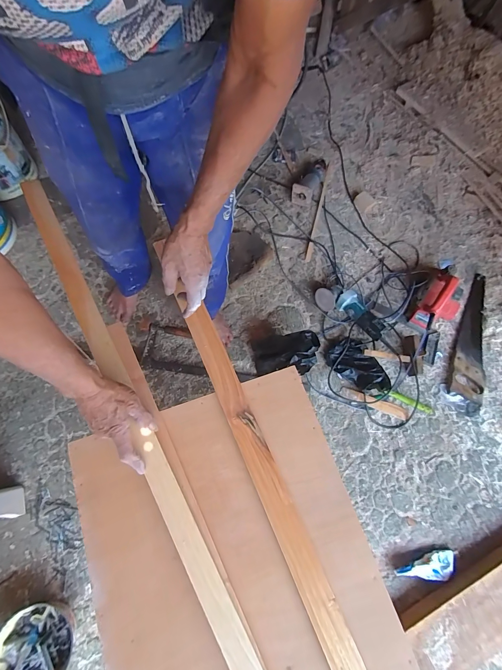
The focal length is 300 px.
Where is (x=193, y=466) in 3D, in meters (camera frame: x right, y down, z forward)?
(-0.099, 0.225, 0.521)

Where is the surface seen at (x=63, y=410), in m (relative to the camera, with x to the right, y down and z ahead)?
(-0.606, 0.245, 0.984)

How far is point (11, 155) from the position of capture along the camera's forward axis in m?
1.115

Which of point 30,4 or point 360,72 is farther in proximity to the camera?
point 360,72

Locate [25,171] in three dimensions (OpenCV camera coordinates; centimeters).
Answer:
(-89.2, -64.5, 120.3)

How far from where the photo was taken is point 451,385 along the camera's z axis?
3.501ft

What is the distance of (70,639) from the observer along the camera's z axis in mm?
764

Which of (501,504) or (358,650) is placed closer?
(358,650)

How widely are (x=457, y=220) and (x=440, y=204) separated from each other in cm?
9.8

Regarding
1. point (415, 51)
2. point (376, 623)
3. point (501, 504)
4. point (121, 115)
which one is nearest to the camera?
point (121, 115)

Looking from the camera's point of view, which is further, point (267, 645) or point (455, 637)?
point (455, 637)

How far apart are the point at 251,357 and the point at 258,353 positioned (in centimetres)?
6.0

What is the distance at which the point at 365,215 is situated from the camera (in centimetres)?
126.7

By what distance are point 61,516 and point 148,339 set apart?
0.575 meters

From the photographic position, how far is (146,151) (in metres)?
0.486

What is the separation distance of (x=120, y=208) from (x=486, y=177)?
143.2cm

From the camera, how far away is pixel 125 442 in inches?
18.20

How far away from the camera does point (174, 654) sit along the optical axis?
439mm

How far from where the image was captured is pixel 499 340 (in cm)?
112.4

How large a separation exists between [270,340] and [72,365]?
0.704 m

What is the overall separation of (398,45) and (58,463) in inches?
90.67

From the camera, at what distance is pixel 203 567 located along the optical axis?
45.2 cm

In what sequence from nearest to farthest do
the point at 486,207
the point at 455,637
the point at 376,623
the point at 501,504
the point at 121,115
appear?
the point at 121,115 < the point at 376,623 < the point at 455,637 < the point at 501,504 < the point at 486,207
